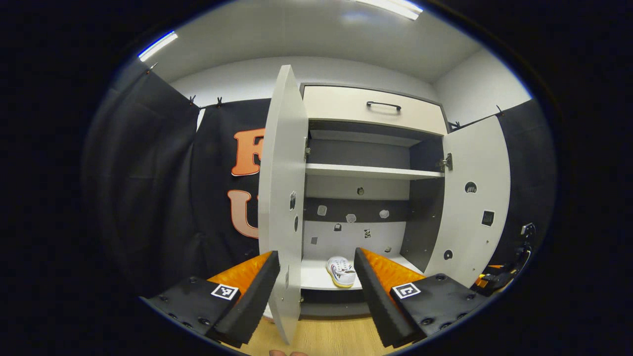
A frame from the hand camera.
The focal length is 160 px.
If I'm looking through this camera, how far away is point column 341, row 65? About 45.7 inches from the camera.
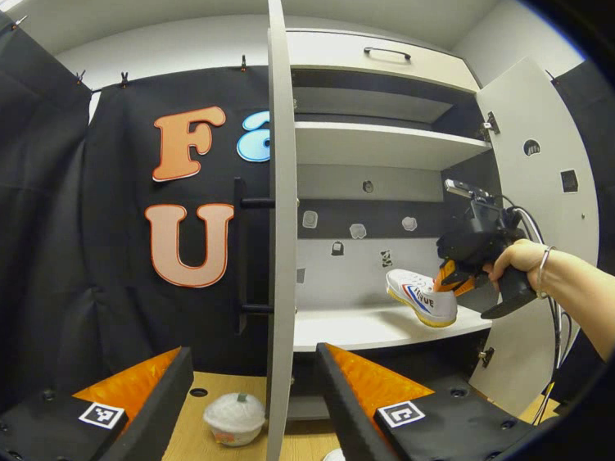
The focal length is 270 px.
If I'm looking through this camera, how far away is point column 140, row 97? About 33.3 inches from the camera.
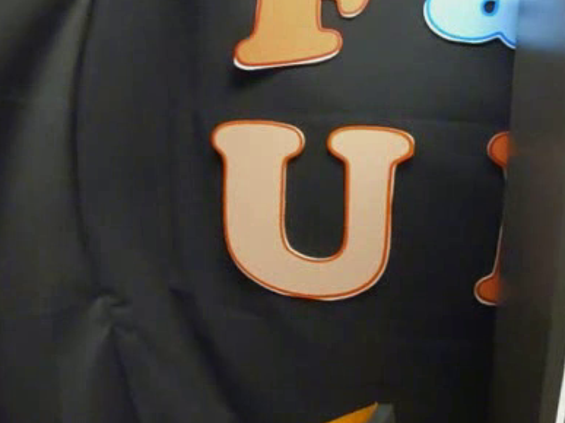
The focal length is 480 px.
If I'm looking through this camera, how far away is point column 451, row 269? About 26.9 inches from the camera.
